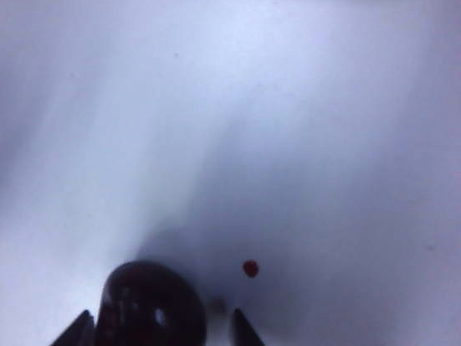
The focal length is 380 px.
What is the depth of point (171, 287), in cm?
9.4
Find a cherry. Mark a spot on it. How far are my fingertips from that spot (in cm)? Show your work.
Where the fingertips would meet: at (162, 312), depth ≈ 9.6 cm
Cherry: at (151, 323), depth ≈ 9.1 cm
Ahead = object depth - fingertip depth = 9.1 - 9.6 = -0.5 cm
Right of the fingertips ≈ -0.2 cm
Down from the fingertips ≈ 0.1 cm
Total distance = sqrt(ahead^2 + right^2 + down^2) = sqrt((-0.5)^2 + (-0.2)^2 + 0.1^2) = 0.5 cm
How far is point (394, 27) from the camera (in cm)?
9.6
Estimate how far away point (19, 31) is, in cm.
11.7
